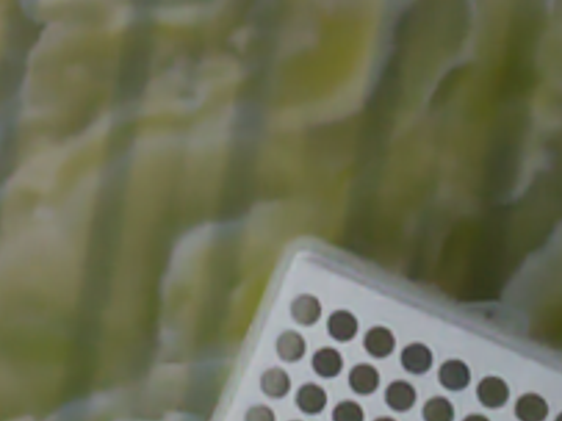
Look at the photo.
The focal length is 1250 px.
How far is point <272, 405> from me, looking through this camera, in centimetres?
32 centimeters
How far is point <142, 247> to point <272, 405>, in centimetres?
9 centimeters
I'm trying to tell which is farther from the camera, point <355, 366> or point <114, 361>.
point <114, 361>
